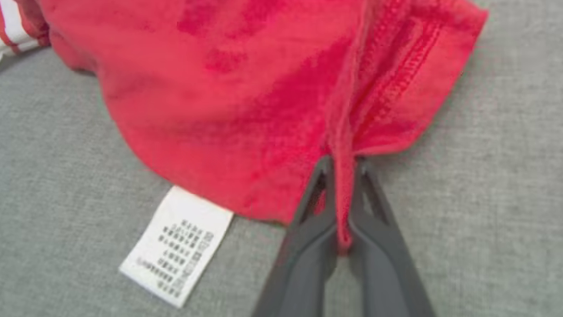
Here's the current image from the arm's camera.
Q: How long would a straight line from the stitched red hem at (395, 51) to the surface at (48, 58) be, in cm?
A: Approximately 18.6 cm
Q: What's the distance from my viewpoint to the surface at (101, 37), in cm?
A: Approximately 16.7 cm
Q: Length of the straight line joining the surface at (308, 116) and the surface at (492, 20), in cm?
A: Approximately 8.3 cm
Q: how far apart the surface at (72, 180) and the surface at (157, 309)
(in cm)
A: Approximately 6.9 cm
Q: Could you estimate how far the stitched red hem at (395, 51) is from the camera, in cm?
A: Approximately 11.8 cm
Q: Which is farther from the spot the photo was taken from, the surface at (308, 116) or the surface at (48, 58)?
A: The surface at (48, 58)
